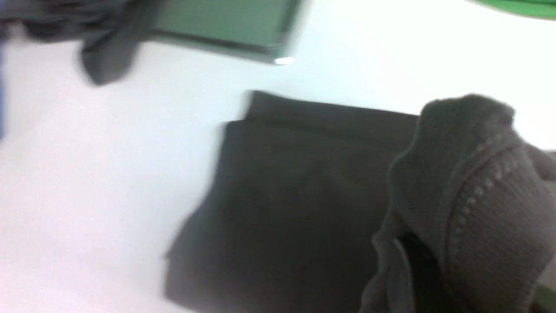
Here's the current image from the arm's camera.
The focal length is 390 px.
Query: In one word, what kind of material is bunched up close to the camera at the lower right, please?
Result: Fabric
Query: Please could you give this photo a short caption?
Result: Dark fabric on a white surface
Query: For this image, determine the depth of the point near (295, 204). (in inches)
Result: 15.7
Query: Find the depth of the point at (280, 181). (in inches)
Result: 16.2
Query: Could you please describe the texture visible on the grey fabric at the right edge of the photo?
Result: The grey fabric has a knitted-looking texture with a line of stitching along a seam.
